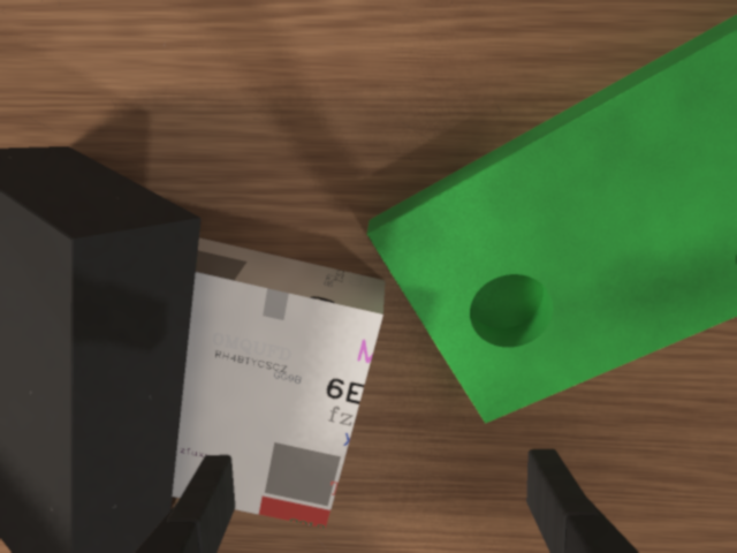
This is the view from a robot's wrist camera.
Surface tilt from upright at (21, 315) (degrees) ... 58
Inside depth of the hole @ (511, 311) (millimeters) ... 17
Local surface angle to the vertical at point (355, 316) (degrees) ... 90
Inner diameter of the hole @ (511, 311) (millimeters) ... 34
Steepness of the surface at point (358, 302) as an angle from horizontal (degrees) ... 90
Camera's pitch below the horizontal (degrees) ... 66
